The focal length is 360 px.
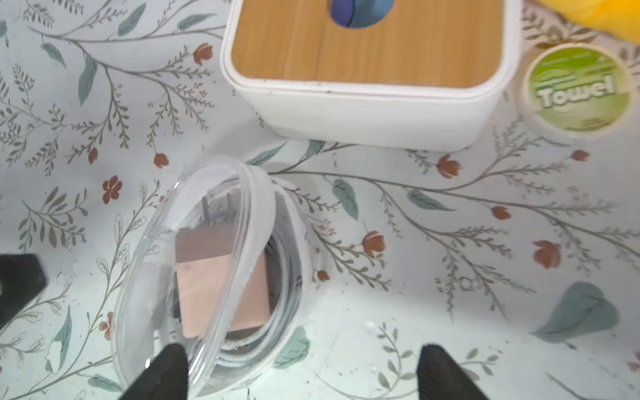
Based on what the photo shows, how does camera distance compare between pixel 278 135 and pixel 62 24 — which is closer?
pixel 278 135

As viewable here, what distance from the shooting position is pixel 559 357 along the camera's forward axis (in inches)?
6.42

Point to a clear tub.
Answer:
[300,239]

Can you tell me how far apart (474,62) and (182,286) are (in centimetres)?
15.4

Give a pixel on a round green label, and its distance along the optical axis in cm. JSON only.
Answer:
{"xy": [575, 91], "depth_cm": 17.0}

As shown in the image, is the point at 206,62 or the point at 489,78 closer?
the point at 489,78

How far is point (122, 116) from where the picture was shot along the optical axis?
242mm

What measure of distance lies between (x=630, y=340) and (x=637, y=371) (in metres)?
0.011

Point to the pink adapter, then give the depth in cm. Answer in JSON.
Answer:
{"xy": [221, 289], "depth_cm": 16.0}

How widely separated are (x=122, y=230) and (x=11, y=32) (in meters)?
0.223

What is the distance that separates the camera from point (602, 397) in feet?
0.518

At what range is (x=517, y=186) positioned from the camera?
0.586ft

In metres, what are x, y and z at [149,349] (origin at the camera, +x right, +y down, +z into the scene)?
(-0.088, 0.070, 0.184)

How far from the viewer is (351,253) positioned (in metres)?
0.190

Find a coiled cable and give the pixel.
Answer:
[287, 294]

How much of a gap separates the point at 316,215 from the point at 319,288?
0.036 metres

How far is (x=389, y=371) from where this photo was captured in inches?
6.94

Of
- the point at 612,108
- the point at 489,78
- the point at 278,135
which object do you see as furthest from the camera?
the point at 278,135

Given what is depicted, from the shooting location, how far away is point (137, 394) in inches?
3.03

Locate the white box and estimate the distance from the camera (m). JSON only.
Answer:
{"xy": [372, 112], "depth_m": 0.152}

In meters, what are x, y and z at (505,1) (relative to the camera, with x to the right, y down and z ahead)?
(0.071, -0.072, 0.134)

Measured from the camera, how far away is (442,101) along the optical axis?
134mm
